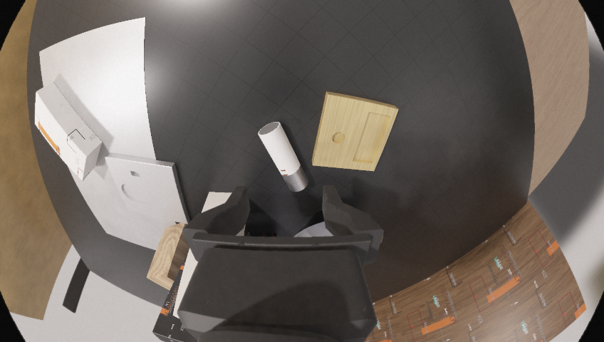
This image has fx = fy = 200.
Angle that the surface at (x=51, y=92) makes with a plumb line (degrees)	0
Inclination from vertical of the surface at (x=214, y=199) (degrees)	0
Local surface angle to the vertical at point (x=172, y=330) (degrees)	17
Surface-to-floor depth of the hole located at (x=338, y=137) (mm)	6
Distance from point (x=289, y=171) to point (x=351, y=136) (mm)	65
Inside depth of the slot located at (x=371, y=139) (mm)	4
